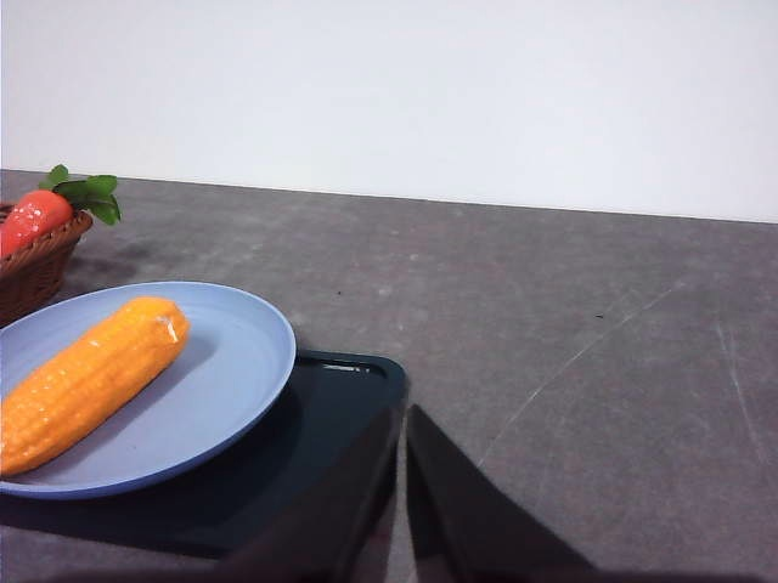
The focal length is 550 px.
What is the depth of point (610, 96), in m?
0.653
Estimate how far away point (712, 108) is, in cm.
64.2
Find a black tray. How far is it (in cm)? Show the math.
Location: (203, 513)
Endpoints: (86, 538), (405, 383)
Span in the image = √((405 − 86)² + (538 − 383)²) = 355 px
Real span ≈ 19.0 cm
Depth = focal length × real span ÷ span in the image = 550 × 19.0 ÷ 355 = 29.4 cm
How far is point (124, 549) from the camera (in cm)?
25.4
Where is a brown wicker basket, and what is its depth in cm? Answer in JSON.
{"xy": [33, 270], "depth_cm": 41.8}
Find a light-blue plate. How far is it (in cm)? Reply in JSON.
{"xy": [231, 371], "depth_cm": 36.5}
